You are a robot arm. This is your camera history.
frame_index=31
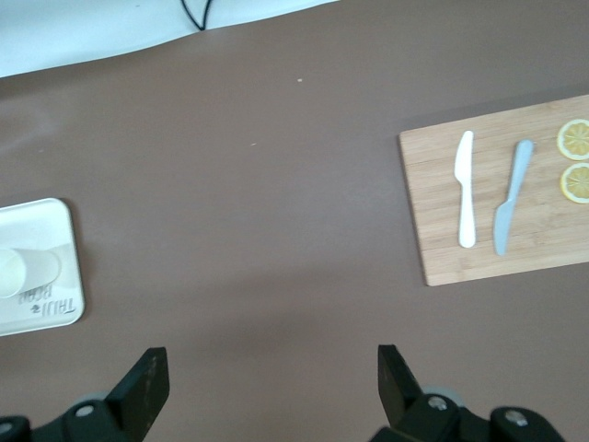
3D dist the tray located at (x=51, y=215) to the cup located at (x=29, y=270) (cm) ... 12
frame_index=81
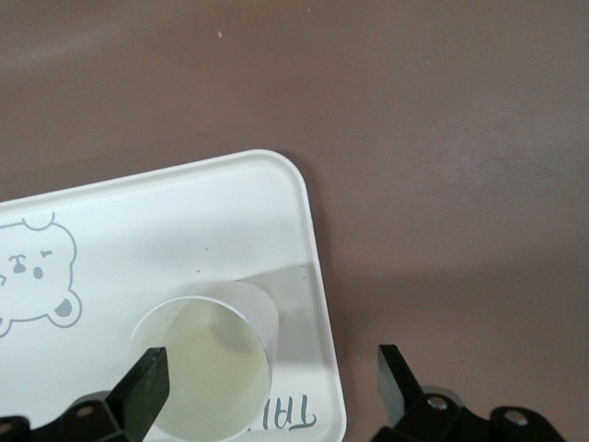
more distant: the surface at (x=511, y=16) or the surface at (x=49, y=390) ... surface at (x=49, y=390)
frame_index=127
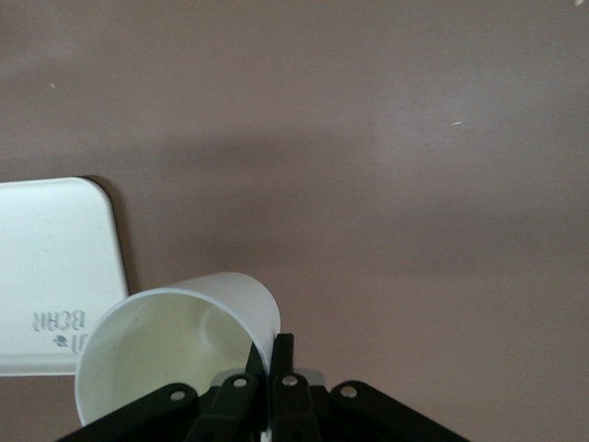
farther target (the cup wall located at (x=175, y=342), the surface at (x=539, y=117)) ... surface at (x=539, y=117)
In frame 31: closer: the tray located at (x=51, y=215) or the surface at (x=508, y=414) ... surface at (x=508, y=414)
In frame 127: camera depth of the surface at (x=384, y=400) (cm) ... 10
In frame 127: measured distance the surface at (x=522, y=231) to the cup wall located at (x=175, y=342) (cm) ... 31
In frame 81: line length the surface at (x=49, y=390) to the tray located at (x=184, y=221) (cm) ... 18
